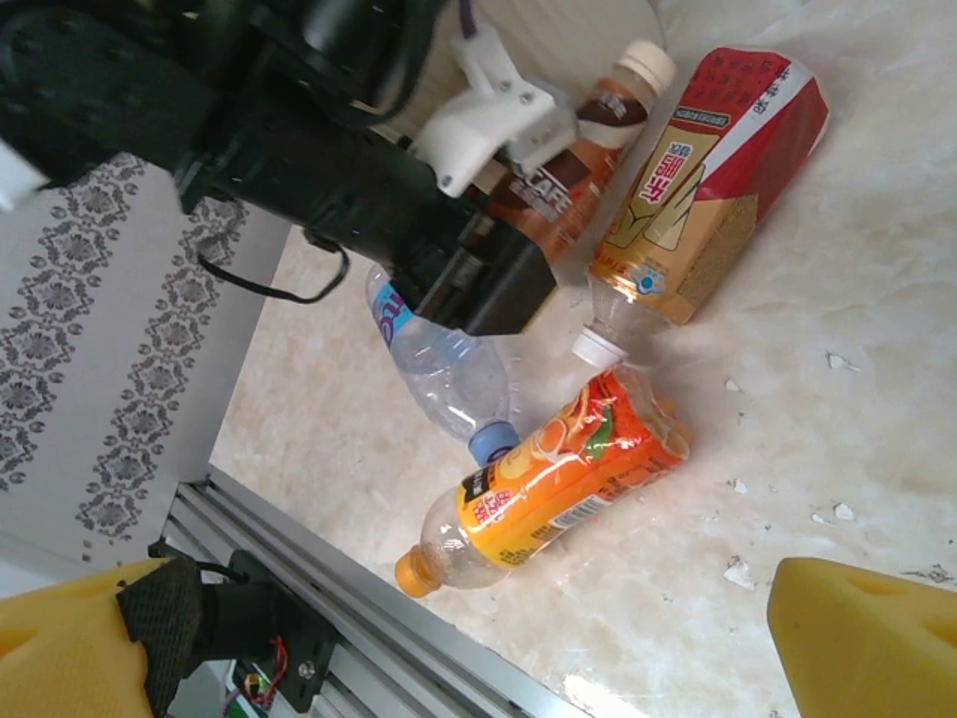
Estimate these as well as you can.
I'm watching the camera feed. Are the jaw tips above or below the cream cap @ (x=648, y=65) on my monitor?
Below.
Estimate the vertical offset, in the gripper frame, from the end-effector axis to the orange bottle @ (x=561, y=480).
Down 11.6 cm.
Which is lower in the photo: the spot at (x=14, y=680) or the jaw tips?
The spot at (x=14, y=680).
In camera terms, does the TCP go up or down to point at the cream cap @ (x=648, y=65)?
Up.
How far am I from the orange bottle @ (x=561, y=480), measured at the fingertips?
Around 22.1 cm.
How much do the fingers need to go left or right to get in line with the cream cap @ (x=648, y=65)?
Right 11.0 cm.
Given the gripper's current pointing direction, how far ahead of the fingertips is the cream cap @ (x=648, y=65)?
Around 35.3 cm.
